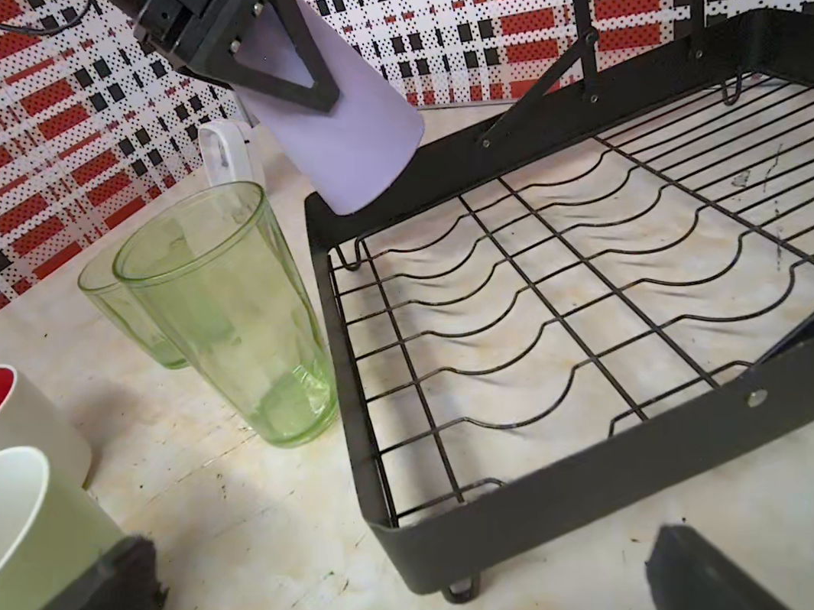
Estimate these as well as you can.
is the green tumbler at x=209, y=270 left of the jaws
yes
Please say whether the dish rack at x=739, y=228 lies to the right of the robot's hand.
yes
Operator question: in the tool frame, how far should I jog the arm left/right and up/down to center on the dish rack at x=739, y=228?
21.7 cm to the right; 3.2 cm down
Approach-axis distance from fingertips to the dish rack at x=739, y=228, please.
24.3 cm
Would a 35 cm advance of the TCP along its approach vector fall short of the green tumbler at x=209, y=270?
no
